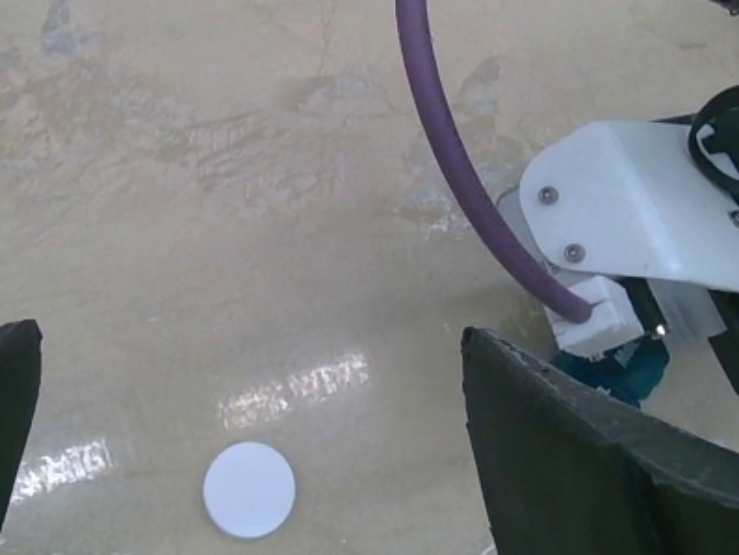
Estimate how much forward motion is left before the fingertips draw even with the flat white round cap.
0.039 meters
